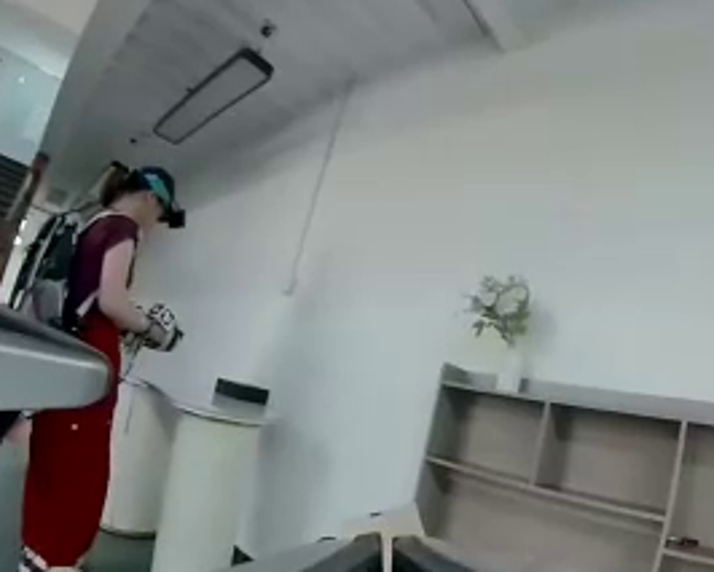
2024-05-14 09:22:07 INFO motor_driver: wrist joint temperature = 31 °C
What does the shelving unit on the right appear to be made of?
Wood or wood-effect board.

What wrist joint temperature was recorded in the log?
The recorded wrist joint temperature was 31 °C.

Pixel [269, 208] closer than pixel [481, 213]? Return a boolean.
False

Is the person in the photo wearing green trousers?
No, they are red.

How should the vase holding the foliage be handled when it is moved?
It should be gripped gently around its body and kept upright so that the stems do not spill out.

Tell me if pixel [127, 567] is farther away than pixel [71, 189]. Return a boolean.
False

Work out how far pixel [344, 487] is from the camera's viewpoint.
Roughly 1.35 m

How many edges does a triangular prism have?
Nine edges.

Guess how far the white round stand located at [224, 484] is from the lens.
Roughly 1.27 m

